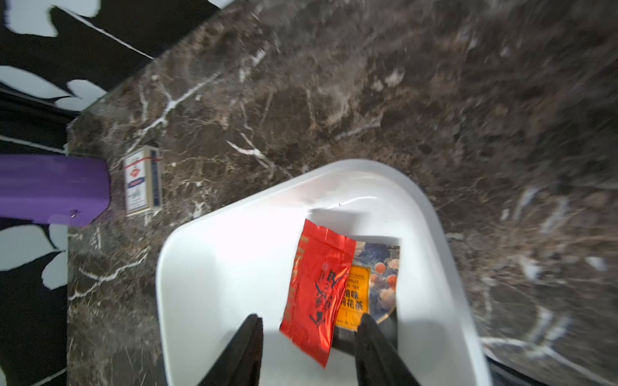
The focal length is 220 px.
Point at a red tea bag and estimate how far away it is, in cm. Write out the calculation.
Pixel: (324, 252)
Opposite edges: (301, 349), (331, 230)
Apparent size = √((331 - 301)² + (349 - 230)²) = 123 px
True size ≈ 10.2 cm
Depth = focal length × true size / apparent size = 220 × 10.2 / 123 = 18.2 cm
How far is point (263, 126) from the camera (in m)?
0.244
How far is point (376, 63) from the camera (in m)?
0.194
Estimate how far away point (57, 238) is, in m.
0.452
